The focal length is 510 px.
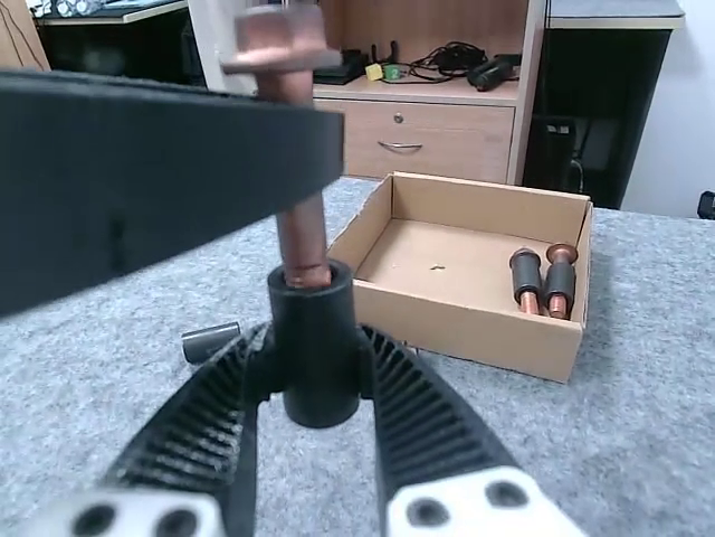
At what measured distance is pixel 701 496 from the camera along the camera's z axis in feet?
0.713

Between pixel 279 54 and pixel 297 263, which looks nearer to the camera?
pixel 279 54

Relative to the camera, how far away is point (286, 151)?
85mm

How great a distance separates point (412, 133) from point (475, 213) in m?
0.816

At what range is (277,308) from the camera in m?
0.111

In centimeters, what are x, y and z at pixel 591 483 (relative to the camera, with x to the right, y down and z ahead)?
(10.7, 9.9, 22.6)

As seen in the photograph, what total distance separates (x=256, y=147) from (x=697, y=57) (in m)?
1.595

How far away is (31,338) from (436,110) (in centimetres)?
97.6

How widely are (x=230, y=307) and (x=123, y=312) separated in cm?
7.4

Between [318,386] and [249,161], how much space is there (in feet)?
0.193

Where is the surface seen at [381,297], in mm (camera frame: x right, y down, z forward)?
(17, 21, 290)

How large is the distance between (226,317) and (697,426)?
0.890 feet

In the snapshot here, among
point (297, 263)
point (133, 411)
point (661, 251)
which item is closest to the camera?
point (297, 263)

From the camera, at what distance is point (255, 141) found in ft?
0.255

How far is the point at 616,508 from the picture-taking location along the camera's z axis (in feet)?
0.708

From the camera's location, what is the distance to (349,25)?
138.6cm

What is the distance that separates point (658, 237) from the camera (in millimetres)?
386

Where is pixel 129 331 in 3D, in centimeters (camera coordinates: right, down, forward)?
(-14.5, 4.7, 33.2)

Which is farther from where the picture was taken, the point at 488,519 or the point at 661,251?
the point at 661,251

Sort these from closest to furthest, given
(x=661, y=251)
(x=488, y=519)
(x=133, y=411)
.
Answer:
(x=488, y=519), (x=133, y=411), (x=661, y=251)

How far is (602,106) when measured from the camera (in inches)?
56.36

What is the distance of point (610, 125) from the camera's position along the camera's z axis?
1.450m

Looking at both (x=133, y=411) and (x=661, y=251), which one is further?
(x=661, y=251)
